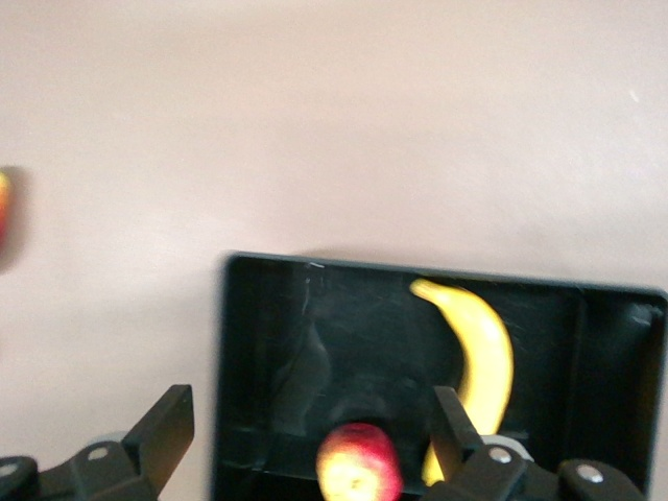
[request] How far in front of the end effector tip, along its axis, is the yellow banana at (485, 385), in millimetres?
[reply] 168 mm
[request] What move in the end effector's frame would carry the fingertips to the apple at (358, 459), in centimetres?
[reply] 2.8 cm to the right, 12.2 cm down, 15.9 cm forward
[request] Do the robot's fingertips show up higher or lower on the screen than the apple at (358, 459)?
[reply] higher
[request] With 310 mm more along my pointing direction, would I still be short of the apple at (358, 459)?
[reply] no
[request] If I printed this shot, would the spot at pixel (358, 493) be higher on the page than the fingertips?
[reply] no
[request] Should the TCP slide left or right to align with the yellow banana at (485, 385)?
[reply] right
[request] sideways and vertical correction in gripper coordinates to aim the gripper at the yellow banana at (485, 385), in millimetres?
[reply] 134 mm to the right, 62 mm down
